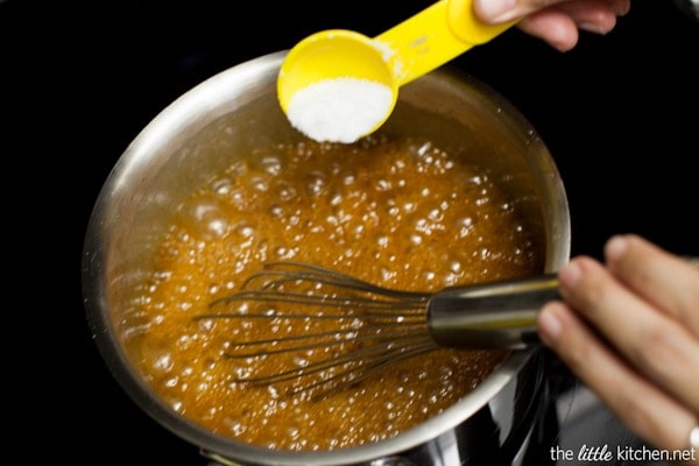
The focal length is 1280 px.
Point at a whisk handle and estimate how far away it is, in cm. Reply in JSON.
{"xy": [491, 312], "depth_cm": 43.4}
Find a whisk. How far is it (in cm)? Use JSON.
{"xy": [368, 324], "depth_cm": 52.0}
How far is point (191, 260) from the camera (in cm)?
55.7
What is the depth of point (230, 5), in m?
0.656
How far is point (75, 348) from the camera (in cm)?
59.8
